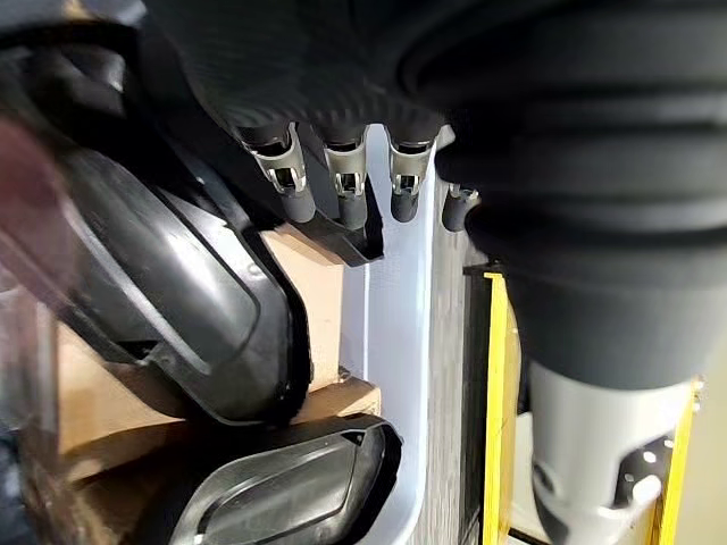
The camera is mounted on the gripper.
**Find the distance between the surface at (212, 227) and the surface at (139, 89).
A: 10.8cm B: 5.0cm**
A

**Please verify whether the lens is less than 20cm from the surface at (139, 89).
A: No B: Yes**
A

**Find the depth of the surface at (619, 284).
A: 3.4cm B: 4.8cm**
B

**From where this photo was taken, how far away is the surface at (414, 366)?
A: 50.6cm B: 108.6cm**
A

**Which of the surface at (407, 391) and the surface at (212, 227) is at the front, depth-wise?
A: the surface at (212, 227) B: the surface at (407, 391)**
A

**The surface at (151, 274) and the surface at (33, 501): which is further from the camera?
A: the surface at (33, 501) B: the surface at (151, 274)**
A

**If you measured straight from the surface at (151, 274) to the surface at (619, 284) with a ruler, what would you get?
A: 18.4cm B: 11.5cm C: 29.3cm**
C

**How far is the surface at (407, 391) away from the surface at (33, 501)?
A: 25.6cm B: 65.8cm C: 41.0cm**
C

